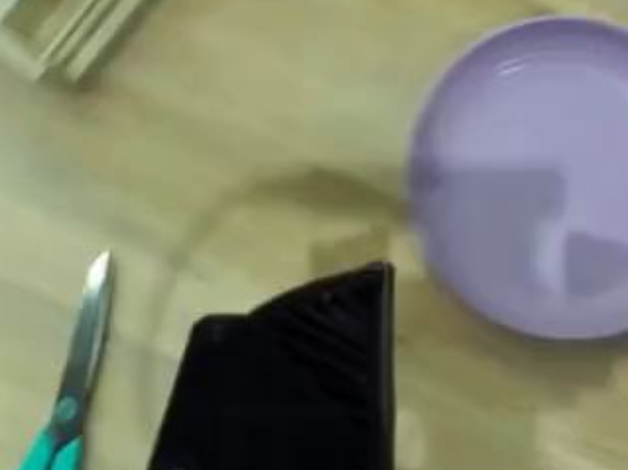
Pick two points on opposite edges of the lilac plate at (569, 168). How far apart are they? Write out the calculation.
True size ~ 18.0 cm
Edge pixels: (567, 18), (567, 337)
Apparent size = 337 - 18 = 319 px
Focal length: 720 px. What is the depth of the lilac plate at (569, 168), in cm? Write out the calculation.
Depth = focal length * true size / apparent size = 720 * 18.0 / 319 = 40.6 cm
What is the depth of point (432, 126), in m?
0.410
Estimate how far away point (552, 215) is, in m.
0.420
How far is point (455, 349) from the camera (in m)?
0.418
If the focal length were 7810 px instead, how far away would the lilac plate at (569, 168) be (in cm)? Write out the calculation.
Depth = focal length * true size / apparent size = 7810 * 18.0 / 319 = 440.7 cm
